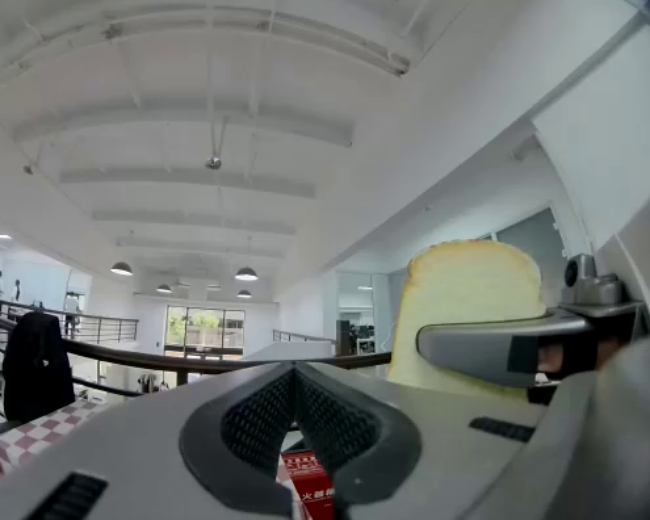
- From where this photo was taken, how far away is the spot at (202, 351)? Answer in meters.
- 5.042 m
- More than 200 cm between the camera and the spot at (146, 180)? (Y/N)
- Y
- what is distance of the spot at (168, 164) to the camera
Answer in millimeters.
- 2576 mm
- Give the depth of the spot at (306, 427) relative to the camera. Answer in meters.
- 0.084 m
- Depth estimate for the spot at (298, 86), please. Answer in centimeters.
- 183.7 cm
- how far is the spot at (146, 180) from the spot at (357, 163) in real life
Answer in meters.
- 3.587 m
